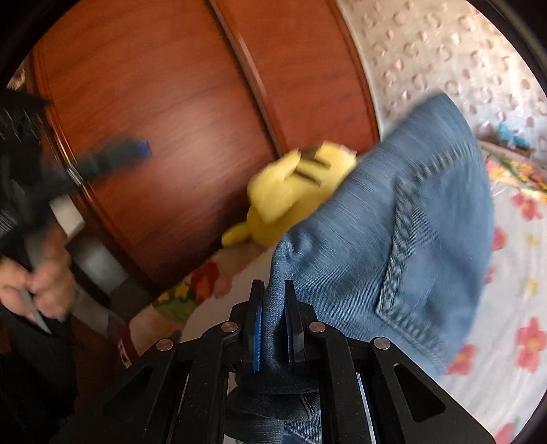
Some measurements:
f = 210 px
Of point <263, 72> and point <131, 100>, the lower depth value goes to point <131, 100>.
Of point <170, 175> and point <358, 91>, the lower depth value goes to point <170, 175>.
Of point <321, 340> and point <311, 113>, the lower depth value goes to point <321, 340>.
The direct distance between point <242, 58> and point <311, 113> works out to 39 cm.
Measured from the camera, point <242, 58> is 57 cm away.
